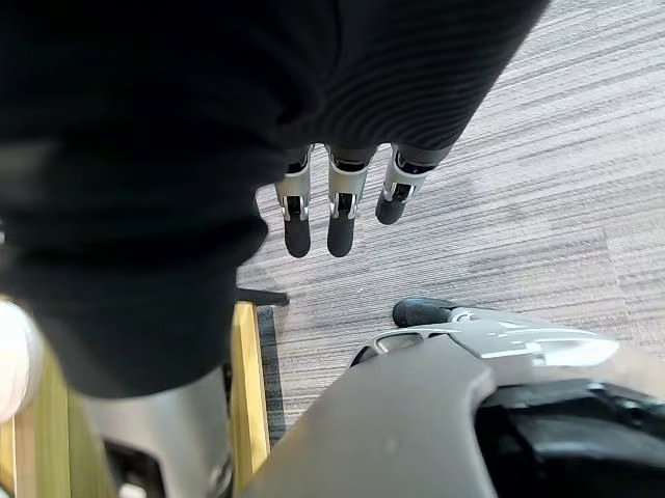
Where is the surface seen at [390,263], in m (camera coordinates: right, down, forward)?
(0.116, 0.002, 0.545)

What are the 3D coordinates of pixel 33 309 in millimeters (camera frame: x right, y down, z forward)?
(-44, 7, 47)

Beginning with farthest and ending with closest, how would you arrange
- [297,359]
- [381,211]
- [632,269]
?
[297,359]
[632,269]
[381,211]

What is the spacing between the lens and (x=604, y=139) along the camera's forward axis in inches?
17.72

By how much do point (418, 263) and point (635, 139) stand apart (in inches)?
13.73

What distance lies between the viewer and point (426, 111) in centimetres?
7.5

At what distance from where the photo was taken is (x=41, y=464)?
0.240m

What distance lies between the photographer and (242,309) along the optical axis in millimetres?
540

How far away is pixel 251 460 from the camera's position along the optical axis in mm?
499

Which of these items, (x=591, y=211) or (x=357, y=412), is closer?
(x=357, y=412)

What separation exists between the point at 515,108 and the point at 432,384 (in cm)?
57.1

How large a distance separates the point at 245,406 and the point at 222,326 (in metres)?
0.521

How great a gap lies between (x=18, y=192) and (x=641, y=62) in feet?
2.312

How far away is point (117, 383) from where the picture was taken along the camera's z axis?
0.051 meters

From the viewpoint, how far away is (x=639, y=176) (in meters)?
0.431

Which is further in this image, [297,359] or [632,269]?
[297,359]

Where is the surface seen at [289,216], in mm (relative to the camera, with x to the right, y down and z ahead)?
(-18, -23, 160)

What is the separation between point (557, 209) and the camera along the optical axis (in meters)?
0.464

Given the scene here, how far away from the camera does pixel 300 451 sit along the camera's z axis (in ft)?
0.255

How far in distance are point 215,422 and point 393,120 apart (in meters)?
0.079

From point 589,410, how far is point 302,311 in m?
0.557

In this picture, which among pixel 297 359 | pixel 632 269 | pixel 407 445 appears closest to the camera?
pixel 407 445

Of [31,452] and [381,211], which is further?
[31,452]
